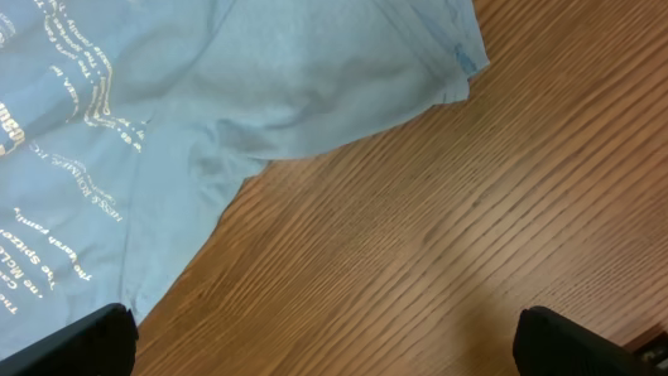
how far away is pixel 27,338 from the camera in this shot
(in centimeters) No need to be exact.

37 centimeters

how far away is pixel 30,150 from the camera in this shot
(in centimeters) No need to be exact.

31 centimeters

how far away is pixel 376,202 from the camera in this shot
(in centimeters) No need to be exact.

31 centimeters

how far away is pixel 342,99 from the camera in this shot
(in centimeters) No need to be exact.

28 centimeters

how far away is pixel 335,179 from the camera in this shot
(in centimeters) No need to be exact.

31 centimeters

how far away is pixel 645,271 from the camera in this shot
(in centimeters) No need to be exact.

32 centimeters

